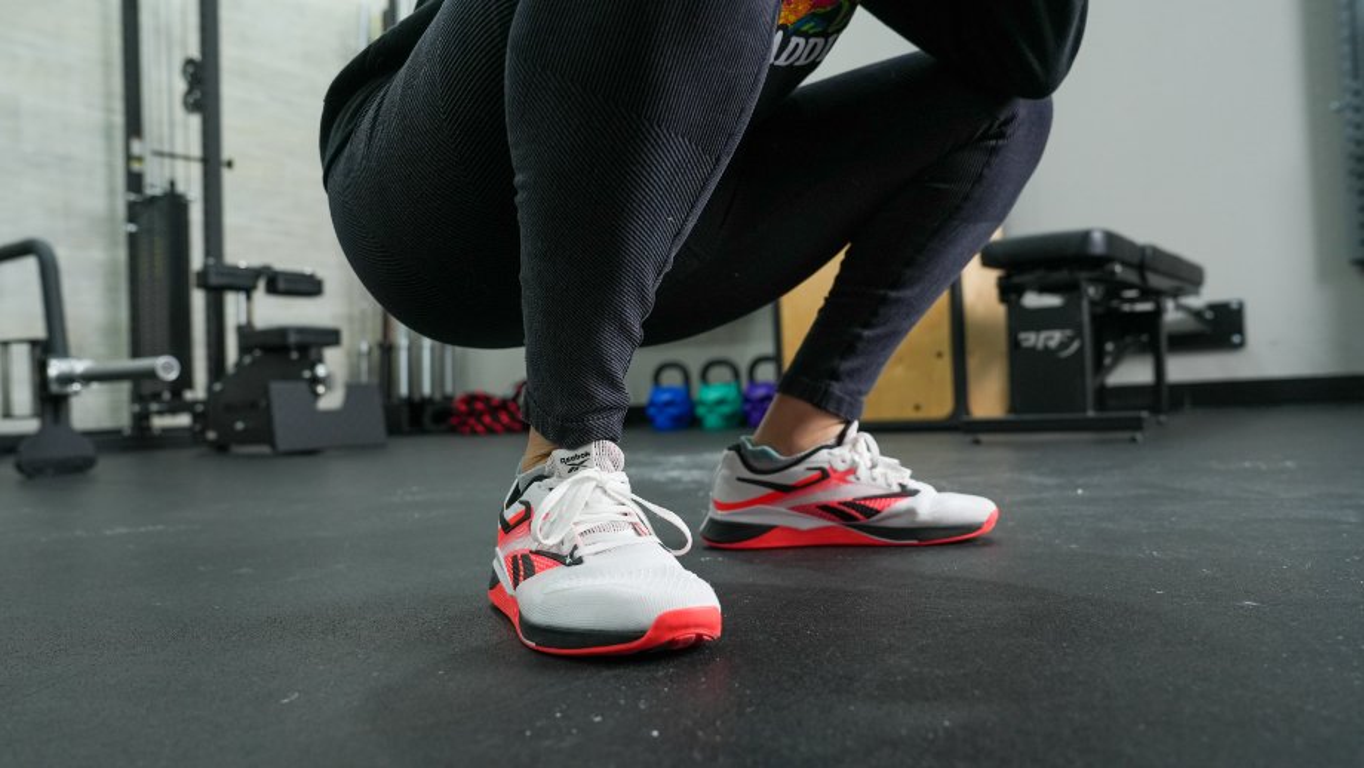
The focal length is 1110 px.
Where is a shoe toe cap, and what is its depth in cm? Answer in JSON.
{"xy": [610, 596], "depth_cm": 67.1}
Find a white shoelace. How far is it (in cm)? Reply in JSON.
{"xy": [598, 510], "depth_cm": 72.4}
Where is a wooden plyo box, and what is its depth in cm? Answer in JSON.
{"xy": [919, 349], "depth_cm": 310.8}
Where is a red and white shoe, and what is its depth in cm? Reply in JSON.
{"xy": [832, 498], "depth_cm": 97.9}
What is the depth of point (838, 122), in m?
0.92
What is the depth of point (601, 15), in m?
0.63
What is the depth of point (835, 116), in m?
0.92
